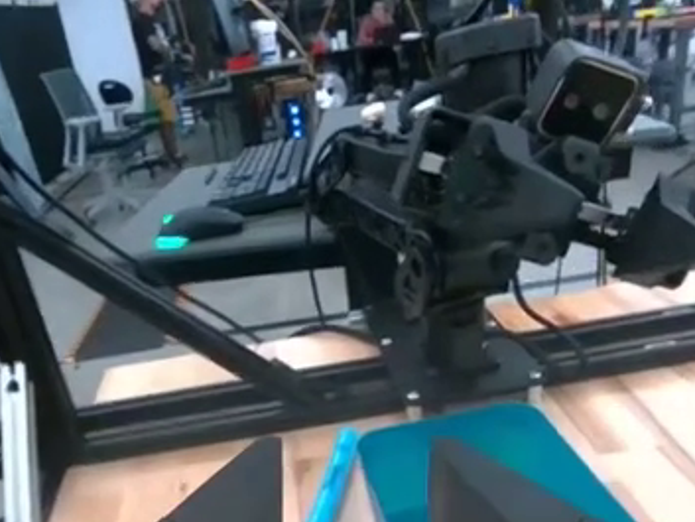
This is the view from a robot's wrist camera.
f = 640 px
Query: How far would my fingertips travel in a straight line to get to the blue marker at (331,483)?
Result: 37.3 cm
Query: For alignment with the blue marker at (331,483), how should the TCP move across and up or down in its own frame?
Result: right: 1.2 cm and down: 20.1 cm
